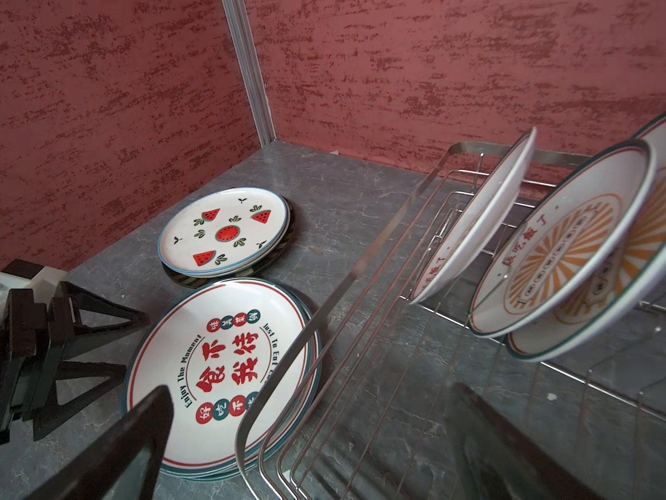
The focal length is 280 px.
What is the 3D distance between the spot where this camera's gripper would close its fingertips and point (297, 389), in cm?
18.8

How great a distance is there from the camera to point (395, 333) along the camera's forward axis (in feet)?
1.070

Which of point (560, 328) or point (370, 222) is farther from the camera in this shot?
point (370, 222)

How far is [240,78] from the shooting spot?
66.8cm

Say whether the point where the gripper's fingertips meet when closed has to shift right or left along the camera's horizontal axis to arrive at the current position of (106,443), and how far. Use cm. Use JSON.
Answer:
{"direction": "left", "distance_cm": 4.6}

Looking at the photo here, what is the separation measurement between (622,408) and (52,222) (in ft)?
2.603

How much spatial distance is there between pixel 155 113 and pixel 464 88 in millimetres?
575

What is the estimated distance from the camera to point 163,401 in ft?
0.291

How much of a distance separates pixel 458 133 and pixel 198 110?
544 mm

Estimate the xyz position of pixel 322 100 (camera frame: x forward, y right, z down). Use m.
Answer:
(0.612, -0.026, -0.309)

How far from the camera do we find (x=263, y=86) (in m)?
0.691

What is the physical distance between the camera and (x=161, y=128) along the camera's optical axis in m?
0.559

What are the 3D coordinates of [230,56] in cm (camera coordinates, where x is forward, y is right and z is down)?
(62.7, -24.3, -42.7)

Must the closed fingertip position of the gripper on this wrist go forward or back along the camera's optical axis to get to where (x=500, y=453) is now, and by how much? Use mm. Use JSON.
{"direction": "back", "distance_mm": 23}

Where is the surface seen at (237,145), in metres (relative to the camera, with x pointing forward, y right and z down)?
(0.726, -0.259, -0.264)

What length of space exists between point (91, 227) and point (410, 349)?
0.614 meters

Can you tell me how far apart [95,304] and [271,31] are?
60.7cm

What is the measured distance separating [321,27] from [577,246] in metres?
0.525

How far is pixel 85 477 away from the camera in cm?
5.9

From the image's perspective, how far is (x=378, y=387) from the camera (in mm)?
287

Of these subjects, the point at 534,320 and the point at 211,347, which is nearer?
the point at 534,320

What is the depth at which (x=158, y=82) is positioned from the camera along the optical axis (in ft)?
1.725

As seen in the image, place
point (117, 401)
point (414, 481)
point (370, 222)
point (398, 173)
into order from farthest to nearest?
point (398, 173), point (370, 222), point (117, 401), point (414, 481)

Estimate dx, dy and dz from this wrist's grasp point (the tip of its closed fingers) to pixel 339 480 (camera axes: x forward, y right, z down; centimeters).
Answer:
(14.4, 1.5, 13.0)

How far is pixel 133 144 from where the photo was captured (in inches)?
20.68

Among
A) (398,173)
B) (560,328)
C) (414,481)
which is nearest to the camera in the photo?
(560,328)

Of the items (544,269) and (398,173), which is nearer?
(544,269)
